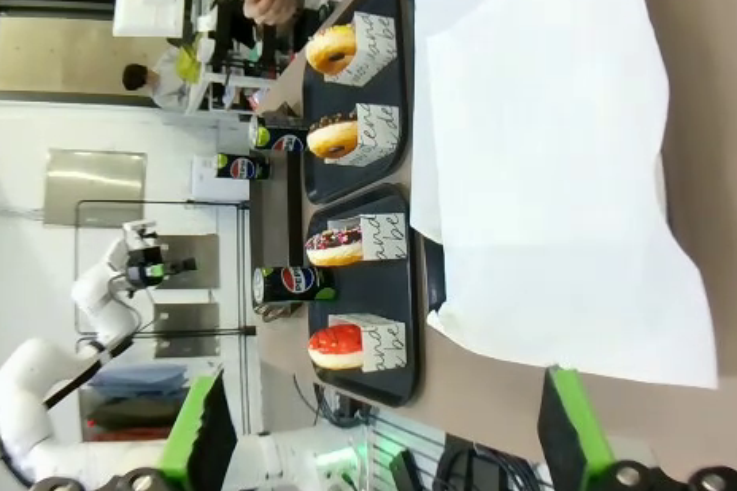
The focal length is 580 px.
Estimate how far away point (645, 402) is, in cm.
33.7
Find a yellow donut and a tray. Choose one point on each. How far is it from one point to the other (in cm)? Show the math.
Yellow donut: at (332, 46), depth ≈ 67.5 cm
Tray: at (378, 288), depth ≈ 66.0 cm
Gap in the image plane ≈ 29.1 cm
Depth gap = 67.5 - 66.0 = 1.5 cm
Total distance = sqrt(gap in the image plane^2 + depth gap^2) = sqrt(29.1^2 + 1.5^2) = 29.1 cm
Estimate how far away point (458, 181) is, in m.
0.49
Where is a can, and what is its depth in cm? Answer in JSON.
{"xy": [277, 283], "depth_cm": 73.1}
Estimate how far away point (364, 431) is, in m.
0.98
